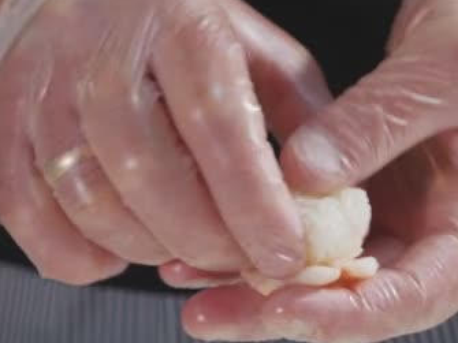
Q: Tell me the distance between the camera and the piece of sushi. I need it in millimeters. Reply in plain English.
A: 502 mm from the camera.
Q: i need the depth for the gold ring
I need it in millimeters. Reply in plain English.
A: I'd say 508 mm.
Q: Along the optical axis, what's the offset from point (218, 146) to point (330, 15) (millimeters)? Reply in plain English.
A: Point (330, 15) is 171 mm farther back.
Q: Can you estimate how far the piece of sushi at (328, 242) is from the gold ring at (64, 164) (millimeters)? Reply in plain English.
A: 91 mm
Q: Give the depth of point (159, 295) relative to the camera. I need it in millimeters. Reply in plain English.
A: Depth: 651 mm.
